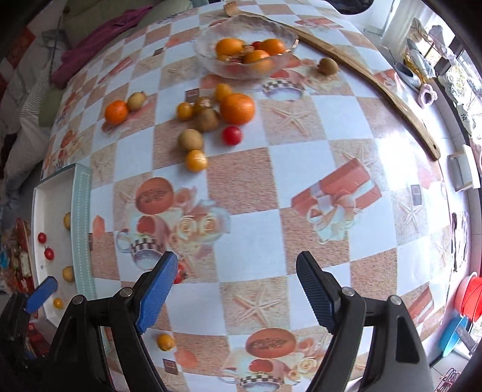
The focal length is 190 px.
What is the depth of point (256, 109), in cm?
18.9
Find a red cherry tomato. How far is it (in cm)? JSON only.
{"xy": [231, 134], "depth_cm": 17.2}
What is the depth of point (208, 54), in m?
0.188
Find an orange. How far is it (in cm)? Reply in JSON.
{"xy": [236, 108], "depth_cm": 16.1}
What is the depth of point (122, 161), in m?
0.208
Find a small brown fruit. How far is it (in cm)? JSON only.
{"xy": [189, 139], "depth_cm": 17.1}
